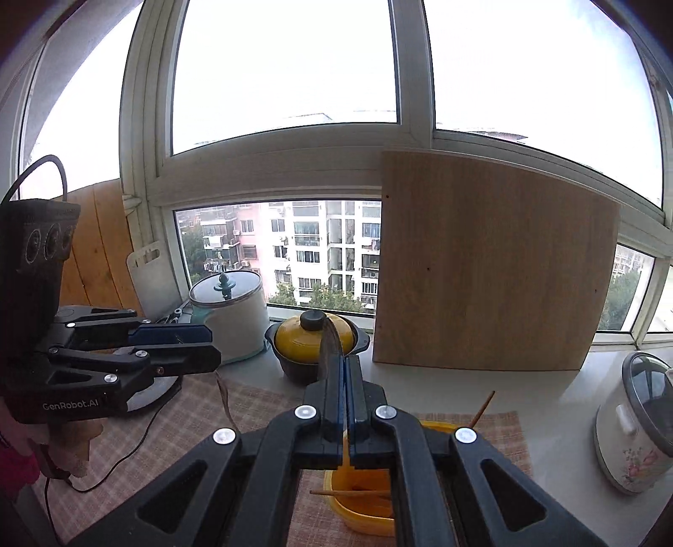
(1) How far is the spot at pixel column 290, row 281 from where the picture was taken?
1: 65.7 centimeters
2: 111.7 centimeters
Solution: 1
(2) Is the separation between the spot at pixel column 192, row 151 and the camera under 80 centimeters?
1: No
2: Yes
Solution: 2
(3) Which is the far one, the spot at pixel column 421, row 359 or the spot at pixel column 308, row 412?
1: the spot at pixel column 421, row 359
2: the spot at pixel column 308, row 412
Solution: 1
